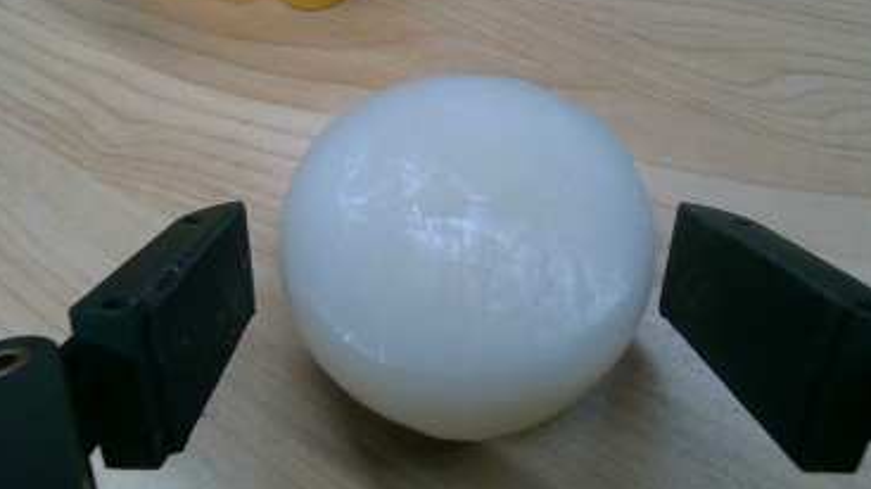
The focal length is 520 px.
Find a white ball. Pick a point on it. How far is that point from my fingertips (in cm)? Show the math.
Where the fingertips would meet: pixel (455, 241), depth ≈ 11.2 cm
White ball: pixel (468, 217), depth ≈ 8.4 cm
Forward = object depth - fingertip depth = 8.4 - 11.2 = -2.8 cm
Right of the fingertips ≈ 0.0 cm
Down from the fingertips ≈ -0.6 cm
Distance = √(forward² + right² + down²) = √((-2.8)² + 0.0² + (-0.6)²) = 2.9 cm
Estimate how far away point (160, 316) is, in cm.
6.4
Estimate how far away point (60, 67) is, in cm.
16.1
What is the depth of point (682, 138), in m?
0.132
